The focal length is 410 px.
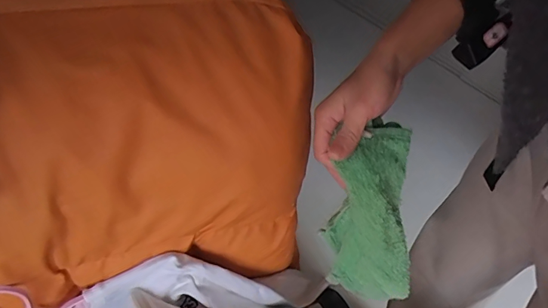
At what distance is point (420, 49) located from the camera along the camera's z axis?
0.398m

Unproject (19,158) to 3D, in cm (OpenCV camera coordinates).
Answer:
(-25.7, 0.5, 42.2)

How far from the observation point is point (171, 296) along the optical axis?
1.904 ft

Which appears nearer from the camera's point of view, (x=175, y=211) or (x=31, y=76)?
(x=31, y=76)

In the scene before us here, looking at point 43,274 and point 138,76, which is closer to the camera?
point 138,76

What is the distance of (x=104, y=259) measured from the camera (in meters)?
0.543

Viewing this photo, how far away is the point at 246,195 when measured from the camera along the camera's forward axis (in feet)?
1.732

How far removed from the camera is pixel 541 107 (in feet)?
0.940

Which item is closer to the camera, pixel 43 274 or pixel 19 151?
pixel 19 151

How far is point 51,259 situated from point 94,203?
0.098 m

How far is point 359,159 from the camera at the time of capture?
0.377 meters

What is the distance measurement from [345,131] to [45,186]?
320 millimetres

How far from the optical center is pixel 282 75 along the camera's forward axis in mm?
494

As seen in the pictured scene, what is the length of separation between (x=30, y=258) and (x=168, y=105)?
0.244 m

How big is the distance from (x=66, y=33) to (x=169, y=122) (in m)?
0.138

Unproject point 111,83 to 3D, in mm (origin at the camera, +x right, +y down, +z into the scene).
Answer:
(-174, -75, 447)

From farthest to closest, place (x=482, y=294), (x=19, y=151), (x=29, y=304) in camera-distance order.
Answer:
(x=482, y=294)
(x=29, y=304)
(x=19, y=151)

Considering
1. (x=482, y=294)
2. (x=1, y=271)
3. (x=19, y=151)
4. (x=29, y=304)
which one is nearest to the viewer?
(x=19, y=151)

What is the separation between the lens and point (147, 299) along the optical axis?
0.559 m

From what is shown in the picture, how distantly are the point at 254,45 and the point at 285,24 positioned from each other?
0.144 ft

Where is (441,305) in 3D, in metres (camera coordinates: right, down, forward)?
(0.345, 0.313, 0.825)

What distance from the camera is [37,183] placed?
43.4cm

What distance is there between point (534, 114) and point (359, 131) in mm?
140
